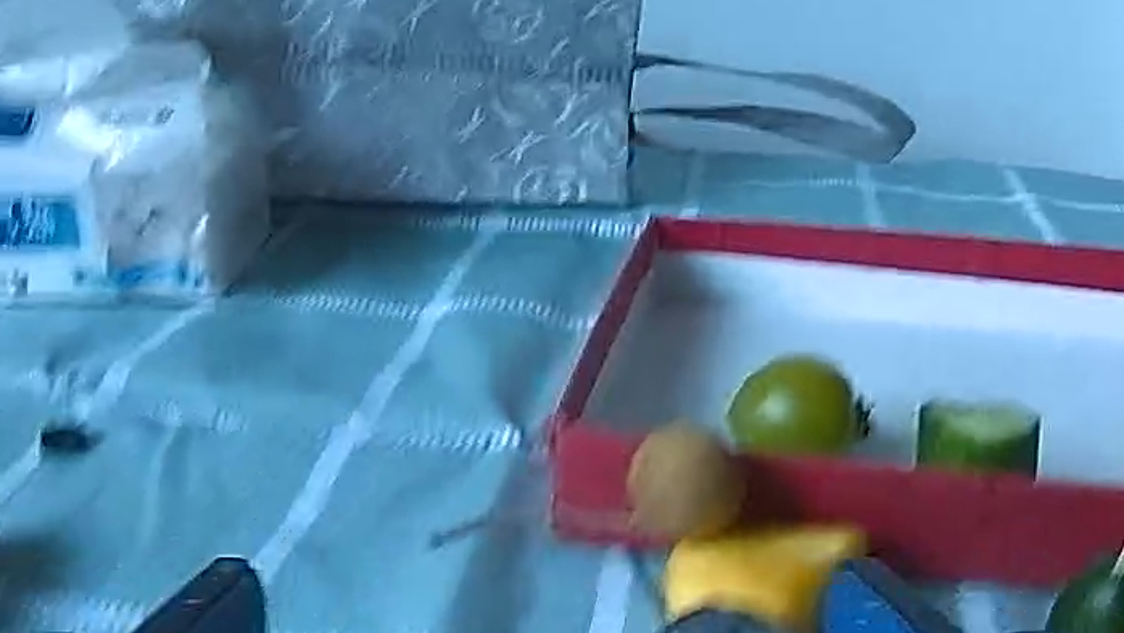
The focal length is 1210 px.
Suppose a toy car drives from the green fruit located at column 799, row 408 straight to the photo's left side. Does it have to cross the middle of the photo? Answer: Yes.
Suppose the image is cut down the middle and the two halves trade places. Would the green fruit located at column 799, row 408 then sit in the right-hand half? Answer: No.
